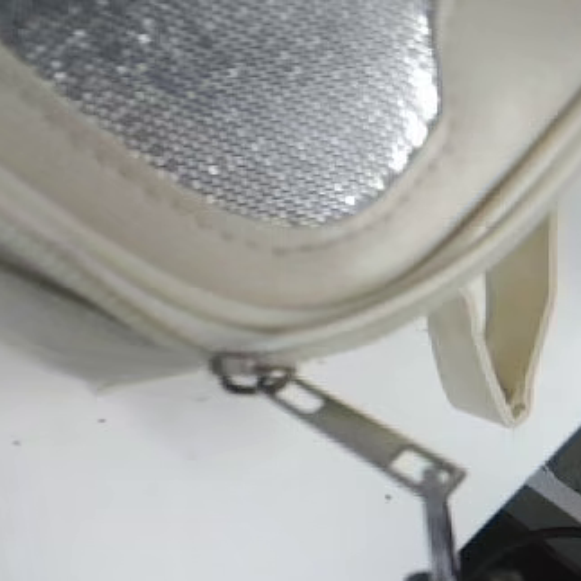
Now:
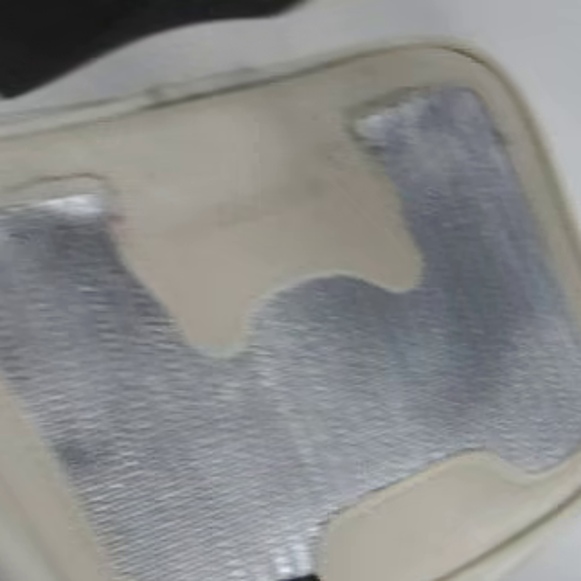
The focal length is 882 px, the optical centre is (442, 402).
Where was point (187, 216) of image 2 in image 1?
out of view
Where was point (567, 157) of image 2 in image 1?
out of view
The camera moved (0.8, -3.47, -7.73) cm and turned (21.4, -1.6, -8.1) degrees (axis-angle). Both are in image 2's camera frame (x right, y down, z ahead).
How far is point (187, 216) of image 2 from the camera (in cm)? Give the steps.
In image 1: out of view, so can't triangulate
Estimated depth ≈ 28.8 cm
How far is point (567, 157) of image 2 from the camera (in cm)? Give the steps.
In image 1: out of view, so can't triangulate
Estimated depth ≈ 46.6 cm
